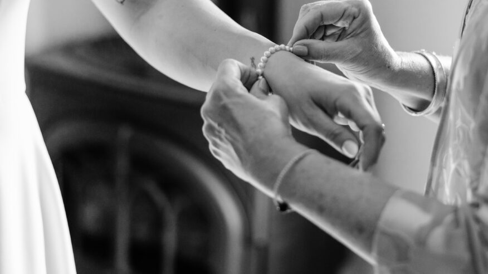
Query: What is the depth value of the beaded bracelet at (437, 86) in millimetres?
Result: 1053 millimeters
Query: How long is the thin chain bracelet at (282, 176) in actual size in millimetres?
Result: 57 millimeters
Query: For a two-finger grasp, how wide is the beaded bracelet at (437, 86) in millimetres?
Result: 69 millimeters
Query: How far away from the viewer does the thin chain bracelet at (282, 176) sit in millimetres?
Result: 763 millimeters
